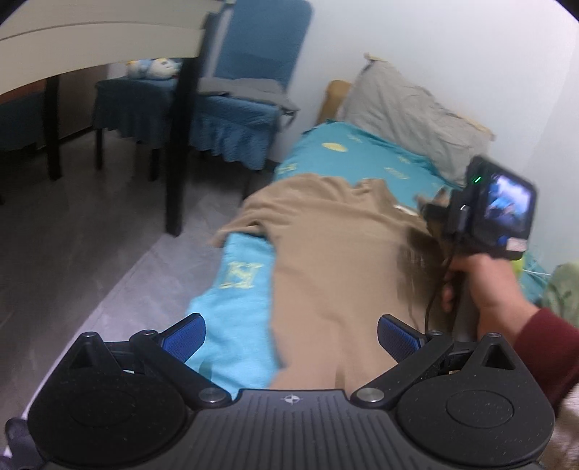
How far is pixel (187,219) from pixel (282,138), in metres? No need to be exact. Straight line: 0.64 metres.
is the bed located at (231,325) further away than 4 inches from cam yes
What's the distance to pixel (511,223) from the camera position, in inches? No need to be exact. Close to 8 inches.
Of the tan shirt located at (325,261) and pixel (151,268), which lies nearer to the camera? That's the tan shirt located at (325,261).
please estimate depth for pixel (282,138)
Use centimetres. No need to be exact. 125 centimetres or so.
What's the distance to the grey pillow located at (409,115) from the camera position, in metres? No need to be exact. Close to 0.86 metres.
